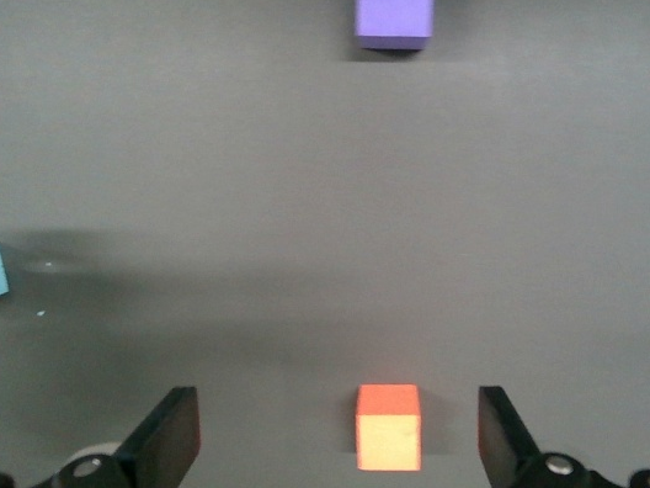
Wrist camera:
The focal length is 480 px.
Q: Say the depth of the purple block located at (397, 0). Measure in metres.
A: 0.392 metres.
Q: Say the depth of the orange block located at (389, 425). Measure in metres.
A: 0.470 metres.
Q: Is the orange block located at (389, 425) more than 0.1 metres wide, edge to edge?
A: No.
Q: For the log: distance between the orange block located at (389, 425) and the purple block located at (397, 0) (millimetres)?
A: 390 millimetres.
